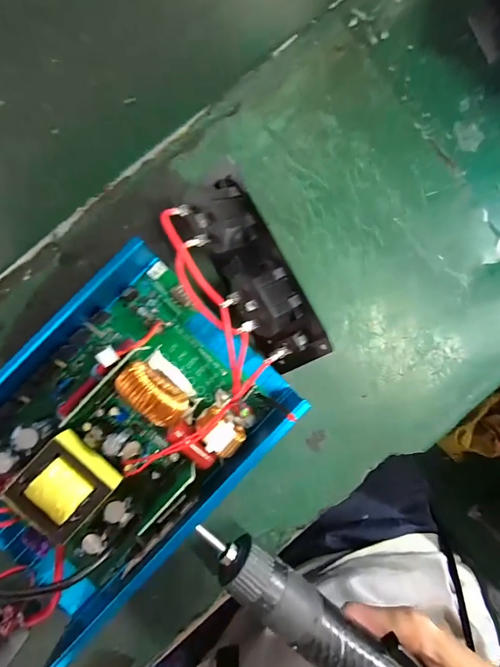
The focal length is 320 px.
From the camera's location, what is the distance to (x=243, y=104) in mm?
235

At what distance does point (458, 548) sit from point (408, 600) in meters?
1.179

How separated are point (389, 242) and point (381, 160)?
0.203 ft

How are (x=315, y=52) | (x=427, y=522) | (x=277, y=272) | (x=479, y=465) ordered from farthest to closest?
(x=479, y=465) > (x=427, y=522) > (x=315, y=52) > (x=277, y=272)

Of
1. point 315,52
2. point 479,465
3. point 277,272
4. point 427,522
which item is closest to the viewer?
point 277,272

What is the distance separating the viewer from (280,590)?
0.642 ft

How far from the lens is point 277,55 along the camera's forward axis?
0.238 m

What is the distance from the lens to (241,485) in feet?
0.768

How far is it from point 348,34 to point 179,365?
0.271m

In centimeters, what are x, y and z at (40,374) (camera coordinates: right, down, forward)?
(-12.8, 2.5, 19.4)

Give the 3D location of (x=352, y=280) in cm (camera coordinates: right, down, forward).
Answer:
(7.7, -4.0, 24.0)

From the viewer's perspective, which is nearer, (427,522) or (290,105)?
(290,105)

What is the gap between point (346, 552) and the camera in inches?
15.07

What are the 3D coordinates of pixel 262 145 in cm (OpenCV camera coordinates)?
(0.9, -13.8, 23.5)

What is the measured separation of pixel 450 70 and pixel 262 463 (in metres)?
0.329

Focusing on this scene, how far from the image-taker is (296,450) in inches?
9.32

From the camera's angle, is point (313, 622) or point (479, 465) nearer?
point (313, 622)

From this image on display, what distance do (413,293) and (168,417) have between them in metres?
0.195

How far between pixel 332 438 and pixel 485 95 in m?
0.286

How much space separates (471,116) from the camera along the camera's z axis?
24.4 cm

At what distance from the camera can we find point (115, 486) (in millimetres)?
189

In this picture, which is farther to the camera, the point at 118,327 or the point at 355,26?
the point at 355,26

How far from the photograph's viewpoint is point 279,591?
195mm
